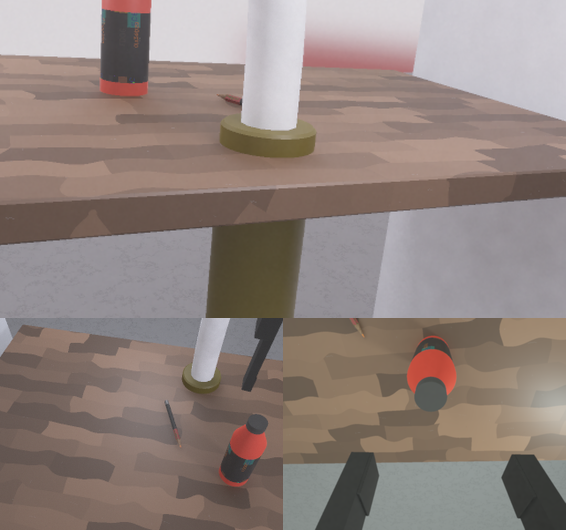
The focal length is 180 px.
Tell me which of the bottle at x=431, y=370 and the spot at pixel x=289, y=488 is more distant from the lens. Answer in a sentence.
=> That would be the spot at pixel x=289, y=488.
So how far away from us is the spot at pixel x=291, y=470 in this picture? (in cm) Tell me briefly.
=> Roughly 150 cm from the viewpoint.
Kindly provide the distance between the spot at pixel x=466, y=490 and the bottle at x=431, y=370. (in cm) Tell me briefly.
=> Looks like 156 cm.
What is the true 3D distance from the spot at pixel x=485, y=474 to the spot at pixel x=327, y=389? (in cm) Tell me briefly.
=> Close to 136 cm.
